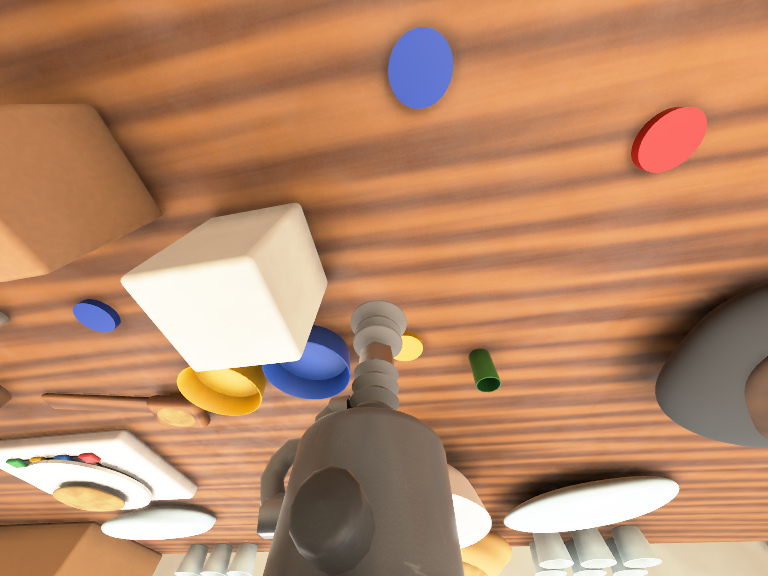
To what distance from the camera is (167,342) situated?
0.358m

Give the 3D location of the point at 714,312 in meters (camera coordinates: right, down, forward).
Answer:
(0.332, 0.025, 0.281)

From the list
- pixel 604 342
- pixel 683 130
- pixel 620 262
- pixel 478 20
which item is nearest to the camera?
pixel 478 20

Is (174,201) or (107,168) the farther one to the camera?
(174,201)

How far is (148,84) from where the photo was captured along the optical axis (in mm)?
206

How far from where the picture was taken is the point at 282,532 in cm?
5.3

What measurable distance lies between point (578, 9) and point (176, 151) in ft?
1.007

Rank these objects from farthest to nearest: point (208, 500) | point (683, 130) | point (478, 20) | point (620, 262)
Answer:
1. point (208, 500)
2. point (620, 262)
3. point (683, 130)
4. point (478, 20)

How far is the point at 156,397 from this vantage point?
40.5cm

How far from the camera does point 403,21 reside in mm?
184

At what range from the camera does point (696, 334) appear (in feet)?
0.935

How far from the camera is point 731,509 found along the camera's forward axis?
23.37 inches

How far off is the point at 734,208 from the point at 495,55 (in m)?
0.253

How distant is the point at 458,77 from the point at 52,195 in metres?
0.281

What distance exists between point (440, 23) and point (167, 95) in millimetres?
203

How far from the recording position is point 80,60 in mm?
200

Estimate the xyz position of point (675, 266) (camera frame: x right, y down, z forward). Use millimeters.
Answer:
(289, -21, 278)

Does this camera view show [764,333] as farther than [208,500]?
No

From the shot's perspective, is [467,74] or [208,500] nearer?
[467,74]

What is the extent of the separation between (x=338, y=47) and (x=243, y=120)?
0.089 meters

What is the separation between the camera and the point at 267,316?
0.184 m

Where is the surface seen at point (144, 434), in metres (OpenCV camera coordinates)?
(-0.417, 0.255, 0.487)

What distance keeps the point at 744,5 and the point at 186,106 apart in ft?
1.247
